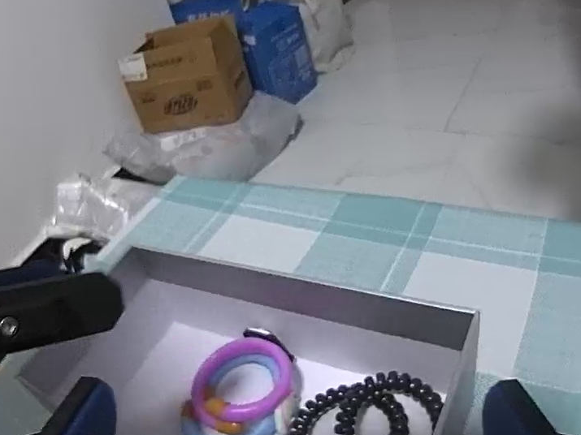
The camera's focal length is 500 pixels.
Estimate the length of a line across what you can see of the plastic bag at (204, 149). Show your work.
Real size: about 44.9 cm
Edge pixels: (132, 171), (300, 121)
Apparent size = sqrt((300 - 132)^2 + (171 - 121)^2) = 175 px
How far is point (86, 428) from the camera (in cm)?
8.9
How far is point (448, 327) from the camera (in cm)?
18.7
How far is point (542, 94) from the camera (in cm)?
123.7
